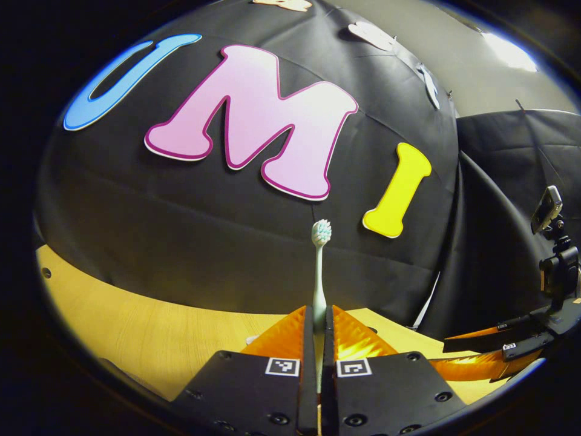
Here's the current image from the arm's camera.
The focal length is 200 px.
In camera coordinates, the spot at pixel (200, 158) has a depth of 280 mm.
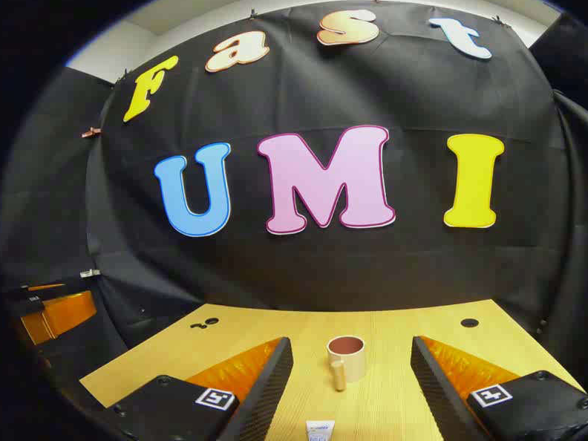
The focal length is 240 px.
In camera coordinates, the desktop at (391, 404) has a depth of 275 mm.
